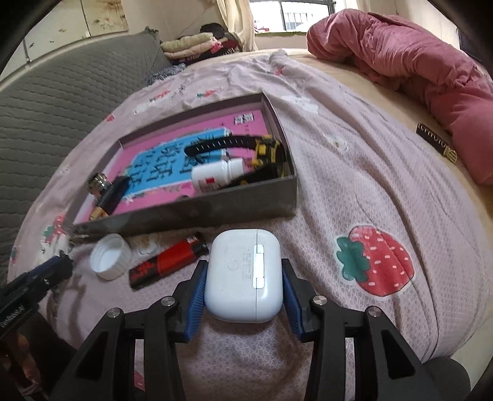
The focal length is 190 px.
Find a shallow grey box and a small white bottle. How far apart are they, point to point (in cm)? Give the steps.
Shallow grey box: at (273, 198), depth ≈ 14.0 cm
Small white bottle: at (213, 176), depth ≈ 15.7 cm
Gap in the image plane ≈ 5.2 cm
Depth gap = 15.7 - 14.0 = 1.7 cm
Straight-line distance = √(gap in the image plane² + depth gap²) = √(5.2² + 1.7²) = 5.5 cm
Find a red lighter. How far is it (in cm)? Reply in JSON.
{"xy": [189, 250], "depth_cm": 15.0}
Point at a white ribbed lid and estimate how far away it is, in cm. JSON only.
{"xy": [112, 255], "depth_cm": 16.5}
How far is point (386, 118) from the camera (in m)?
0.23
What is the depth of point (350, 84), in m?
0.39
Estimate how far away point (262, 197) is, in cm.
13.9
